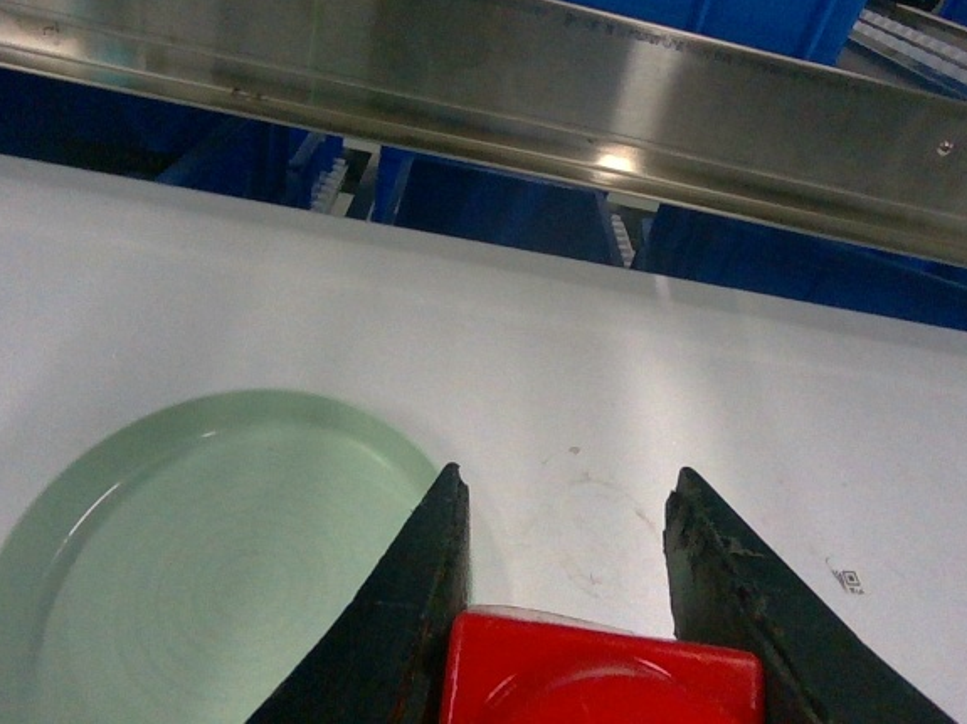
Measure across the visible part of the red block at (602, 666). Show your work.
Physical size ≈ 3.2 cm
Edges: (448, 666), (760, 666)
Apparent size = 760 - 448 = 312 px
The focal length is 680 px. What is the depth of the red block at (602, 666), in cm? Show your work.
Depth = focal length · physical size / apparent size = 680 · 3.2 / 312 = 7.0 cm
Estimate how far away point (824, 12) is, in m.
0.353
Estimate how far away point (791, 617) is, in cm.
6.9
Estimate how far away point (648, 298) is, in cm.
48.2
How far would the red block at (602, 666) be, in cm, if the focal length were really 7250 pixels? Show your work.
Depth = focal length · physical size / apparent size = 7250 · 3.2 / 312 = 74.4 cm
